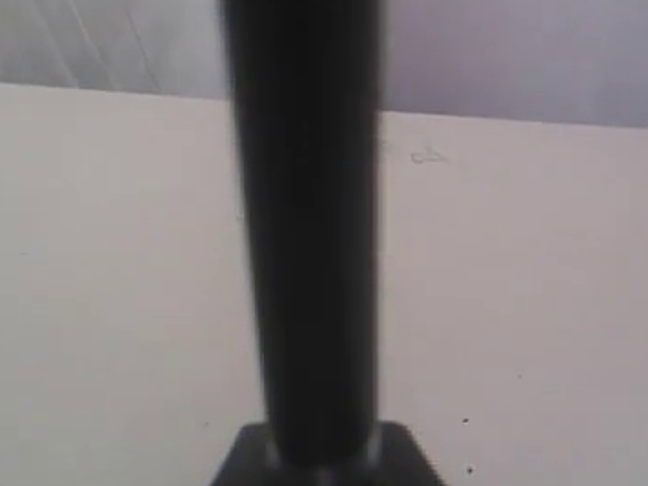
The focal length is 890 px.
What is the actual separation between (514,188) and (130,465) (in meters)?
0.230

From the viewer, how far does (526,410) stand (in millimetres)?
371

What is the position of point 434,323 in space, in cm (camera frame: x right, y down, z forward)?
(5.0, 3.7, 41.1)

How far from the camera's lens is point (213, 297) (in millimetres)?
449

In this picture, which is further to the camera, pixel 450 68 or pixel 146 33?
pixel 146 33

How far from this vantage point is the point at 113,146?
55.0 cm

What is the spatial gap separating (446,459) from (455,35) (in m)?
0.298

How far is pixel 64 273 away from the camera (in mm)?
483

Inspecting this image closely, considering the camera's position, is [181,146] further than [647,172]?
Yes

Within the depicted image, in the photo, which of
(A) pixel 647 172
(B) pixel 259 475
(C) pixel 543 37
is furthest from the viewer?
(C) pixel 543 37

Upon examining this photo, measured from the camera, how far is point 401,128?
1.659 ft

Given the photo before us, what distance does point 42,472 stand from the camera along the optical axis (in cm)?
39.9

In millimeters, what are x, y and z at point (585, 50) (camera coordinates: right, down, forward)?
(156, -115, 543)

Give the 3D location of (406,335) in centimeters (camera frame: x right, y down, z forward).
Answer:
(3.8, 4.2, 40.9)

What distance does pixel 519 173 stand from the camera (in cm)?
46.3

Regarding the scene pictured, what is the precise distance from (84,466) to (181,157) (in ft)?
0.664

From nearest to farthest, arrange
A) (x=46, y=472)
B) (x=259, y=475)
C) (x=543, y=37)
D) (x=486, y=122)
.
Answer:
1. (x=259, y=475)
2. (x=46, y=472)
3. (x=486, y=122)
4. (x=543, y=37)

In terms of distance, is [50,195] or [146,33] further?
[146,33]

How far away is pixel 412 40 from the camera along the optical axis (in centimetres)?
58.0

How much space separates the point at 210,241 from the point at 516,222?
0.159m

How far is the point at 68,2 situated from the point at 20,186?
0.196m

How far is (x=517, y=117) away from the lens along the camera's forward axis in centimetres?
59.4

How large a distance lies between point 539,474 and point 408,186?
6.92 inches
